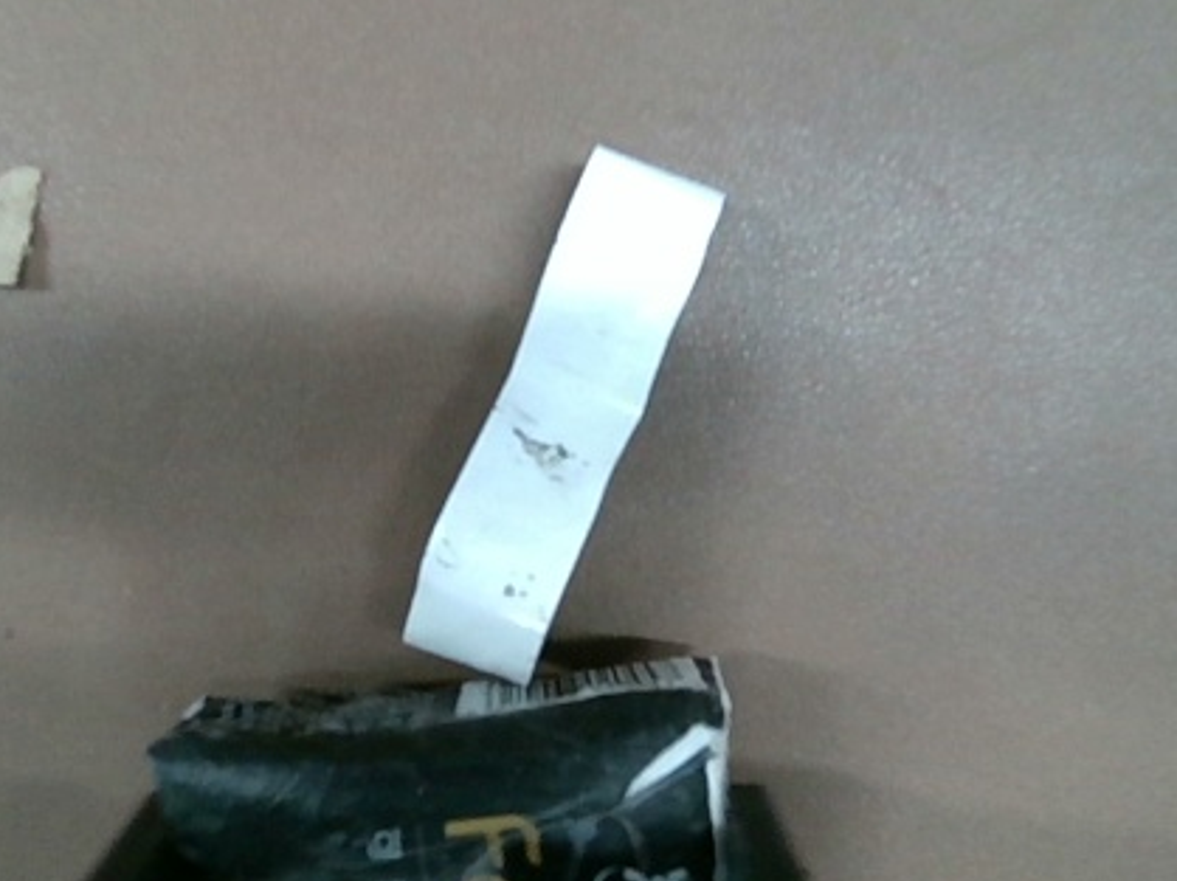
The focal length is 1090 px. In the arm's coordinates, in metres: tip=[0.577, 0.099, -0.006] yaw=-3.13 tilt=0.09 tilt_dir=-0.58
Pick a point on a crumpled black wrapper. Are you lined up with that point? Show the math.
Crumpled black wrapper: at (471, 876)
Spot straight below the gripper: (459, 825)
Gap right in the picture ≈ 0.005 m
Gap up in the picture ≈ 0.008 m, ignoring height (the point only appears below the landing spot because of the viewpoint)
Picture right, in the arm's axes = (cos(yaw), sin(yaw)) = (cos(-3.13), sin(-3.13)) = (-1.000, -0.012)
Picture up, in the arm's axes = (-sin(yaw), cos(yaw)) = (0.012, -1.000)
Move = gap right × picture right + gap up × picture up = 0.005 × (-1.000, -0.012) + 0.008 × (0.012, -1.000) = (-0.005, -0.008) m
New position = tip + move = (0.577, 0.099) + (-0.005, -0.008) = (0.572, 0.091) m
Length of the move = √((-0.005)² + (-0.008)²) = 0.009 m
Lined up (within 0.02 m)? 0.009 < 0.02, so yes
